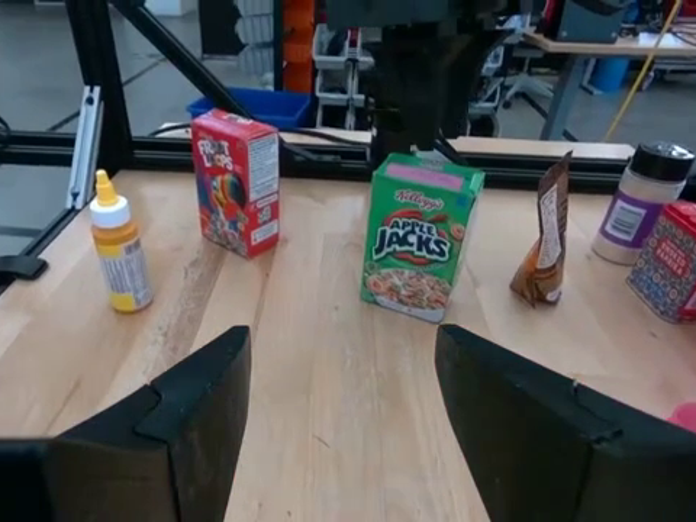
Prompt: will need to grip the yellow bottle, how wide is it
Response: 3.3 cm

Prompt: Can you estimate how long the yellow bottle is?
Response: 11.8 cm

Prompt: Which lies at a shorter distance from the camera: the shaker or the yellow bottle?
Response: The yellow bottle

